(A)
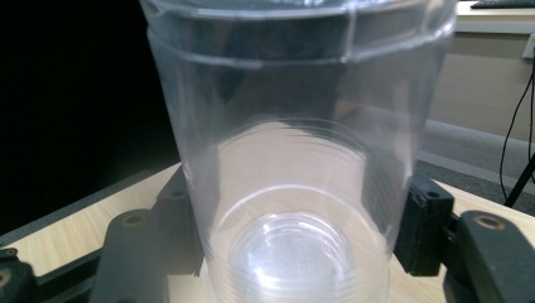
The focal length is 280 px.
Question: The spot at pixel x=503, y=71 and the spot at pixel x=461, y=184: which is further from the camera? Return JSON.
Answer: {"estimate": "spot at pixel x=461, y=184"}

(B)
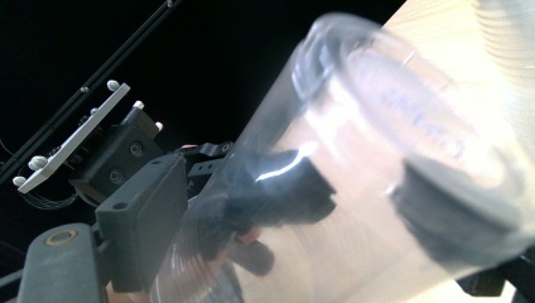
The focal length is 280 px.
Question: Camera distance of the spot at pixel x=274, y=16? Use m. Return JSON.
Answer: {"estimate_m": 1.096}

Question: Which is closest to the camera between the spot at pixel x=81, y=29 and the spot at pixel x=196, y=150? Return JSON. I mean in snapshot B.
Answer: {"estimate": "spot at pixel x=196, y=150"}

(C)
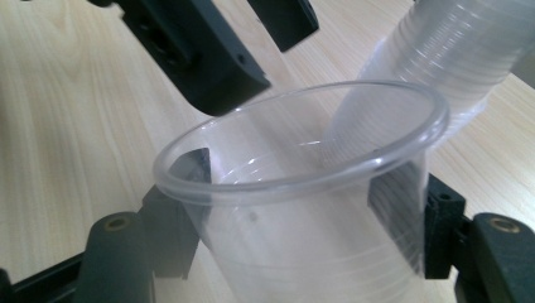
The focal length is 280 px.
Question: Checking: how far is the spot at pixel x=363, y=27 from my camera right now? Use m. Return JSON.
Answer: {"estimate_m": 0.383}

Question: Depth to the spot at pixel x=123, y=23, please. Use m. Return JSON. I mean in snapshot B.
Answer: {"estimate_m": 1.033}

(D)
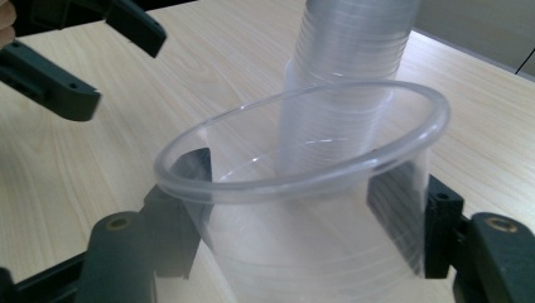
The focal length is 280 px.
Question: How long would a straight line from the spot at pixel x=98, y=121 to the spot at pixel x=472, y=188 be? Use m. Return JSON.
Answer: {"estimate_m": 0.352}

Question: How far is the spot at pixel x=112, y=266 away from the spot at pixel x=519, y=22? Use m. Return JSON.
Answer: {"estimate_m": 1.737}

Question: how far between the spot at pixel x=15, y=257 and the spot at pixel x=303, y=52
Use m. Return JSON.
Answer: {"estimate_m": 0.226}

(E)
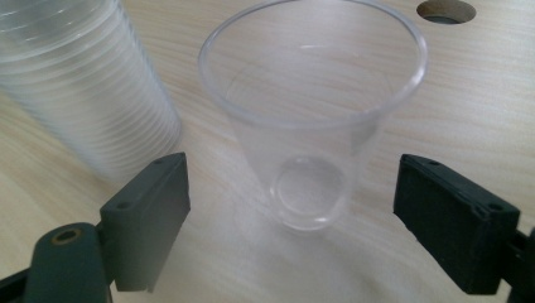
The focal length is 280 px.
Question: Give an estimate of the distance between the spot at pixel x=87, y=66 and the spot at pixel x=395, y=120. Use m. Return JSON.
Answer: {"estimate_m": 0.179}

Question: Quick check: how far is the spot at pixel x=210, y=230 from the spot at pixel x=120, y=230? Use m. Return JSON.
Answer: {"estimate_m": 0.091}

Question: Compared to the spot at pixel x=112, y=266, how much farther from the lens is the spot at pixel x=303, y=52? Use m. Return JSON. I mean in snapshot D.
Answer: {"estimate_m": 0.099}

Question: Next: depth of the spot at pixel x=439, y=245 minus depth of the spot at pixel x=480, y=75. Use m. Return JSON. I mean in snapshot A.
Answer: {"estimate_m": -1.204}

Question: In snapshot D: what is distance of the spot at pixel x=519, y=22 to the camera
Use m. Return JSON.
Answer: {"estimate_m": 1.213}

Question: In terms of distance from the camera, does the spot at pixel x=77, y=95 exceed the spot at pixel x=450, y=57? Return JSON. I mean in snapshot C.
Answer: {"estimate": true}

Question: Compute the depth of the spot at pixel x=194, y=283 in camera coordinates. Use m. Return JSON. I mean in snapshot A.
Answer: {"estimate_m": 0.303}

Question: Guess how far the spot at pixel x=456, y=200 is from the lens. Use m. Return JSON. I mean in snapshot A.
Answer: {"estimate_m": 0.374}

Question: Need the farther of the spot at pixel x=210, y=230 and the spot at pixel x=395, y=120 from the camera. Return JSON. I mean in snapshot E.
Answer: {"estimate": "spot at pixel x=395, y=120"}

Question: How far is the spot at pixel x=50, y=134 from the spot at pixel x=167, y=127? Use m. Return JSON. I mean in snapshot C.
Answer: {"estimate_m": 0.078}

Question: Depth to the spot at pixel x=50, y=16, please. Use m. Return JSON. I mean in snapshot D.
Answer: {"estimate_m": 0.166}

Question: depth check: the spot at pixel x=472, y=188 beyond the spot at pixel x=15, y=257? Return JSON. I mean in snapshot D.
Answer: {"estimate": true}

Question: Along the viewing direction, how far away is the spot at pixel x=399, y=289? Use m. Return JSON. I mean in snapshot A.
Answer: {"estimate_m": 0.275}

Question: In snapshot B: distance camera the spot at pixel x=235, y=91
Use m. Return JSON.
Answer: {"estimate_m": 1.163}

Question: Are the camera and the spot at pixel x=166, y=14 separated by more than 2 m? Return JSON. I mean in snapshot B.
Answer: {"estimate": false}

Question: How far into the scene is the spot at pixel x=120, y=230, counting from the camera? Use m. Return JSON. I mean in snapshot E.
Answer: {"estimate_m": 0.065}

